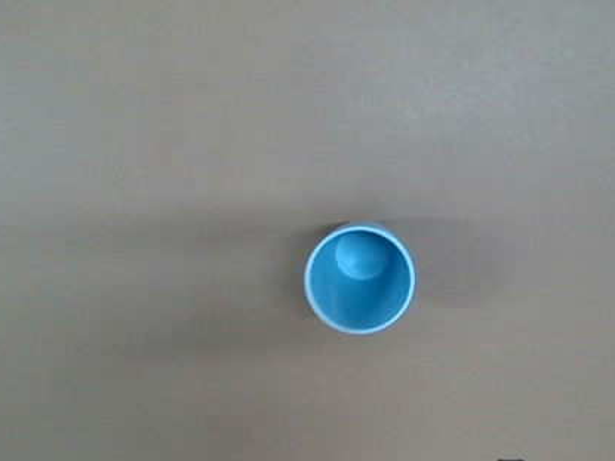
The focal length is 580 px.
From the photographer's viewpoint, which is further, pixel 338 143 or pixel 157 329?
pixel 157 329

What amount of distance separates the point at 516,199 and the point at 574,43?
13.3 centimetres

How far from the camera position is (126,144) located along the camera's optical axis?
513mm

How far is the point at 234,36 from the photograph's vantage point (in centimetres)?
48.7

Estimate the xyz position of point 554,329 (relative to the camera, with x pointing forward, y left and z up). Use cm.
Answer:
(49.0, -22.1, -8.9)

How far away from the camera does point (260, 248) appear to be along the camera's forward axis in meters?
0.515

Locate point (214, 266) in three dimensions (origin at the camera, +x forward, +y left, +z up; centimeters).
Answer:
(52.2, 8.2, -3.2)

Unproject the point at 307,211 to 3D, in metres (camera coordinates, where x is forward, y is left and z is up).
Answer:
(0.505, -0.001, 0.016)

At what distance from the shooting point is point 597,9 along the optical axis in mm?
445

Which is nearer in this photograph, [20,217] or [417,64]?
[417,64]

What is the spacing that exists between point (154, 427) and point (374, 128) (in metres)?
0.348

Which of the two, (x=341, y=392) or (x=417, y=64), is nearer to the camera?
(x=417, y=64)

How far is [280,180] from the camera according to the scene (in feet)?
1.650

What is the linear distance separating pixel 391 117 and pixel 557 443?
13.26 inches

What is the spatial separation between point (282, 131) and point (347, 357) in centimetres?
21.0

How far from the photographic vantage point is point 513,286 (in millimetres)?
490

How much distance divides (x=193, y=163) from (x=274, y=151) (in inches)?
2.81

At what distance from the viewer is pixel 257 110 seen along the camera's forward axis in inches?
19.50

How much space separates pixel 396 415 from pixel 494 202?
0.709 feet

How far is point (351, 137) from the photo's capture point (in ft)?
1.605

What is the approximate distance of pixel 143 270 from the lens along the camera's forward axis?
0.531m
